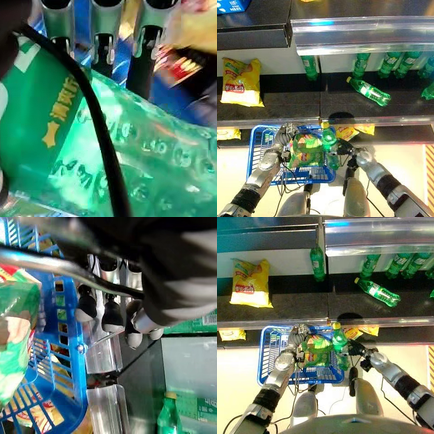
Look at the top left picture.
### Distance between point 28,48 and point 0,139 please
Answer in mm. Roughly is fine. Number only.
40

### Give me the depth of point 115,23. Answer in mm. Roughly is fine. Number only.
153

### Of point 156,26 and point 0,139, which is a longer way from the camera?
point 156,26

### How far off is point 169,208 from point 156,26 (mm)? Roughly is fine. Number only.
94

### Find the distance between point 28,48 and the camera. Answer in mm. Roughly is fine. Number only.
110

